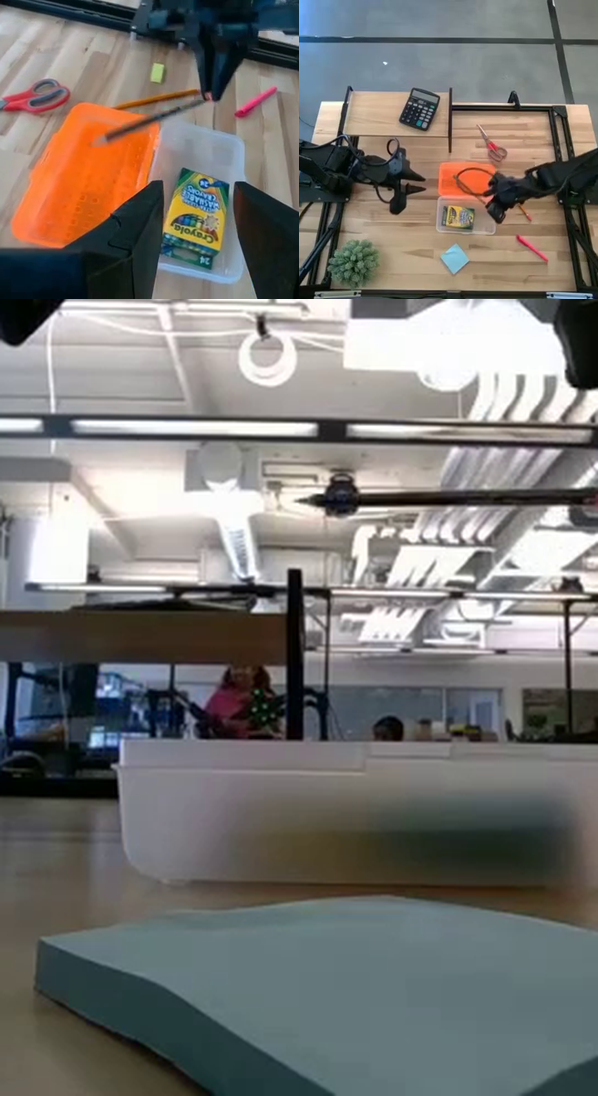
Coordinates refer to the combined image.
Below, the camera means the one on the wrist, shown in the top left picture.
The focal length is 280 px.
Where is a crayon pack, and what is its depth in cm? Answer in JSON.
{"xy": [195, 216], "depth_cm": 35.1}
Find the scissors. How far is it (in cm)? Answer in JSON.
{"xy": [5, 100], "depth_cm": 44.3}
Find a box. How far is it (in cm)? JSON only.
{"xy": [204, 162], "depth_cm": 44.5}
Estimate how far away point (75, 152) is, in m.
0.413
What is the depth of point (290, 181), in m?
0.452
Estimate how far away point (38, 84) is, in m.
0.473
